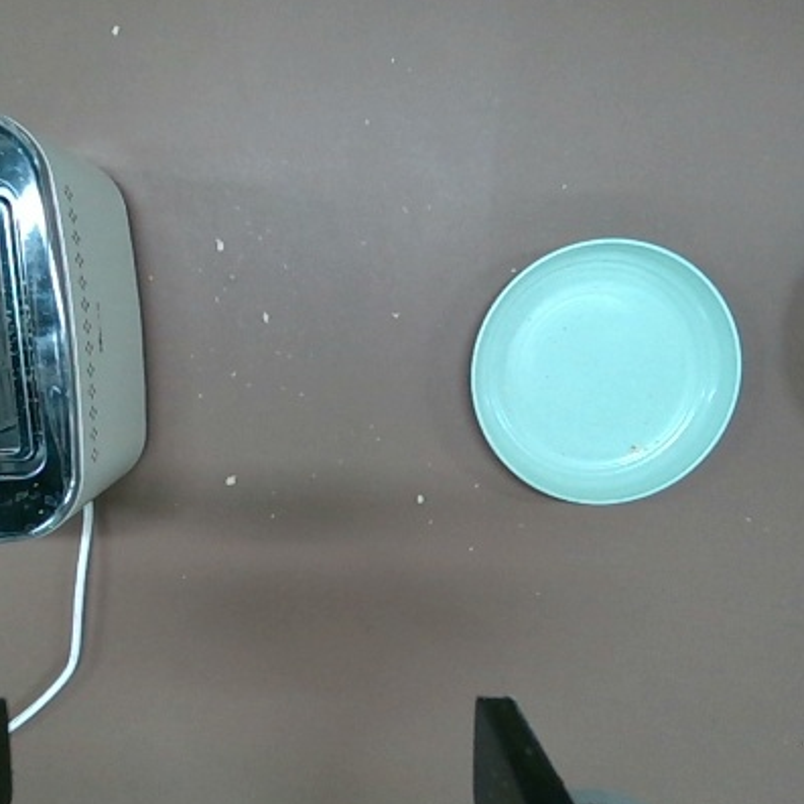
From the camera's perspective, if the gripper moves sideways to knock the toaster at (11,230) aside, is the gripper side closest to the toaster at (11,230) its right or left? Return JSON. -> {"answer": "left"}
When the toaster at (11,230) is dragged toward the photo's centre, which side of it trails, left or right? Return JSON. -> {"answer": "left"}
